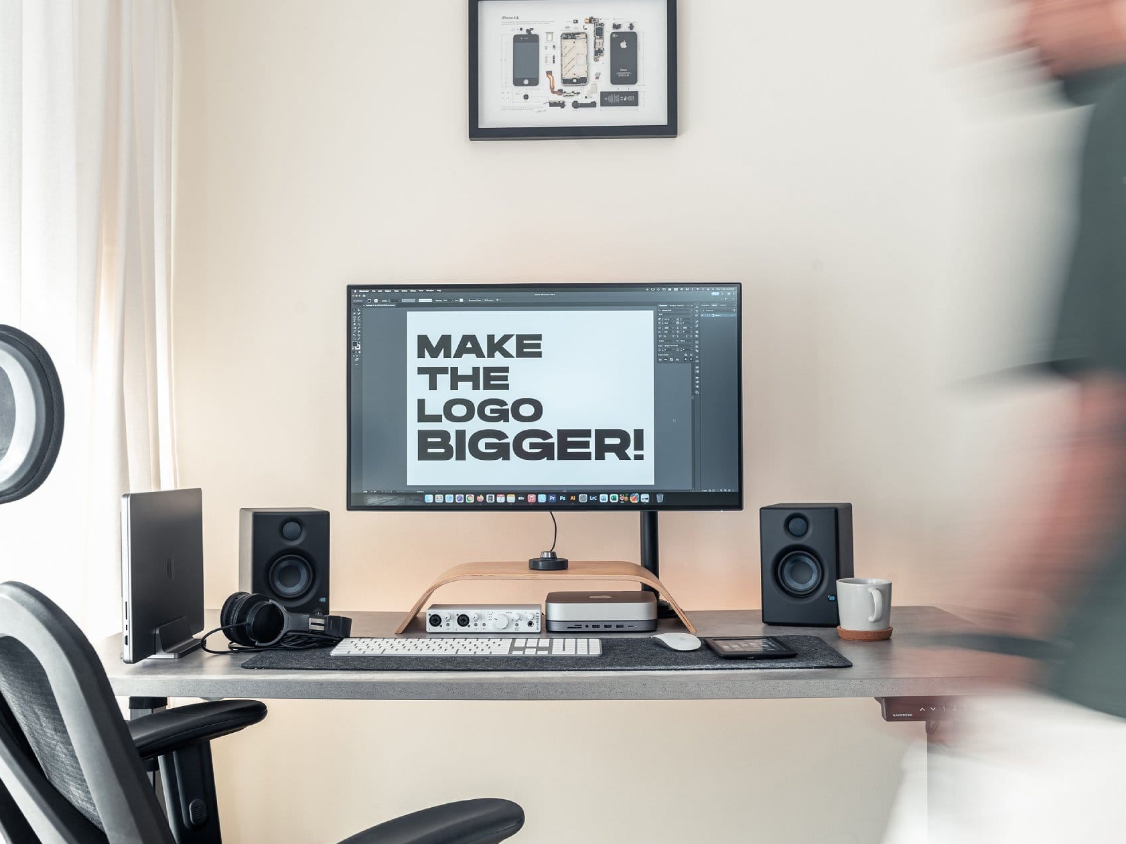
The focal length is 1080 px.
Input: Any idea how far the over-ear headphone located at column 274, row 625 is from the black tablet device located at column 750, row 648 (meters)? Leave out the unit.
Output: 0.76
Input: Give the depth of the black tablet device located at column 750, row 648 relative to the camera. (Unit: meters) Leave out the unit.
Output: 1.66
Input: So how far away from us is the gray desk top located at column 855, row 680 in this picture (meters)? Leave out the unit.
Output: 1.53
